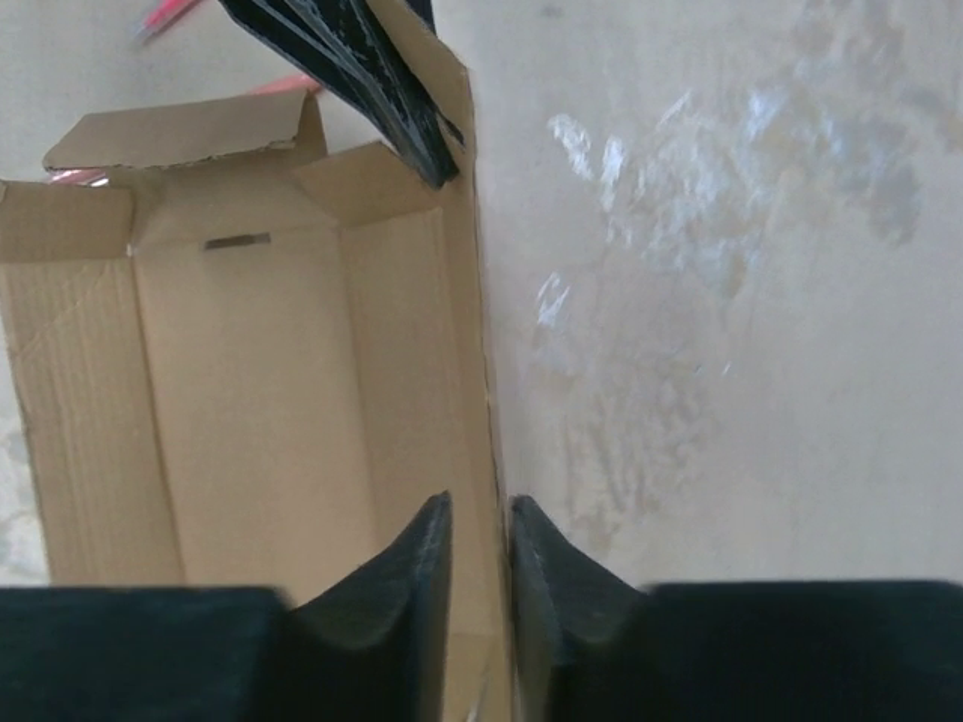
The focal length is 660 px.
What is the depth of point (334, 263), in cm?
28.5
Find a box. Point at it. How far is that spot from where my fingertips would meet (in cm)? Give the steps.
Where the fingertips would meet: at (479, 529), depth ≈ 14.6 cm
Box: at (241, 304), depth ≈ 29.1 cm
Ahead = object depth - fingertip depth = 29.1 - 14.6 = 14.5 cm
Right of the fingertips ≈ -10.8 cm
Down from the fingertips ≈ -6.4 cm
Straight-line distance = sqrt(ahead^2 + right^2 + down^2) = sqrt(14.5^2 + (-10.8)^2 + (-6.4)^2) = 19.2 cm
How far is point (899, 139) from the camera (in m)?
0.300
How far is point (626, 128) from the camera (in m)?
0.304
